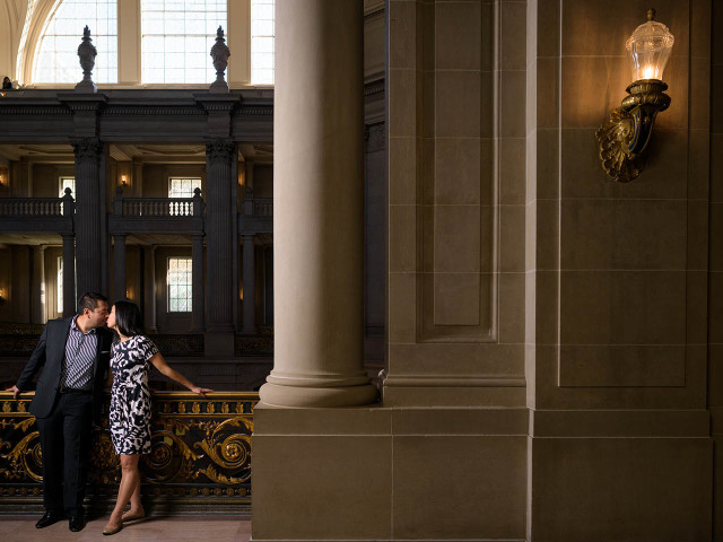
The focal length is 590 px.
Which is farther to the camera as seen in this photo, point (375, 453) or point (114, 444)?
point (114, 444)

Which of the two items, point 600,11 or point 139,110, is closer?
point 600,11

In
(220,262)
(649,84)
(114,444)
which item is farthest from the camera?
(220,262)

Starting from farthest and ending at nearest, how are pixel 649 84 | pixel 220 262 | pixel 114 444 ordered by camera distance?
pixel 220 262 > pixel 114 444 > pixel 649 84

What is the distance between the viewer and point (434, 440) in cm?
423

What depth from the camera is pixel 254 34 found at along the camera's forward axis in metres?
27.5

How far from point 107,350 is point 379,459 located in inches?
105

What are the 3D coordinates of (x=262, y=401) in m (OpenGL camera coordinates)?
(-0.72, -0.95, -4.33)

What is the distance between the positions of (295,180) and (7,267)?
2993cm

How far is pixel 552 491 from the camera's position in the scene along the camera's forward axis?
412 cm

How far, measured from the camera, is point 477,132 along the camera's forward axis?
14.2 ft

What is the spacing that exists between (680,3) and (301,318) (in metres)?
3.55

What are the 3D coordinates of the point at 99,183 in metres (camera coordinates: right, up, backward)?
(-10.51, 3.53, -24.02)

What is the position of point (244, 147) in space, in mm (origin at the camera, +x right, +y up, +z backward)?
(-5150, 5478, -26139)

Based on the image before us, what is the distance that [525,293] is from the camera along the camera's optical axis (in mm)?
4353

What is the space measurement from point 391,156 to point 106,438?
12.0 feet

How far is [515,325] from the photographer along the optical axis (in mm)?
4367

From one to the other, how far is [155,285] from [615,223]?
94.7 ft

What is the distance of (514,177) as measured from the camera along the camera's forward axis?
14.3 feet

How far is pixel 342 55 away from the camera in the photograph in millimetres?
4281

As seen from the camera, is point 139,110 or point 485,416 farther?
point 139,110

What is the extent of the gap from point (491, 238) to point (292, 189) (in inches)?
60.4

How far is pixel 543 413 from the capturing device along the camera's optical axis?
163 inches
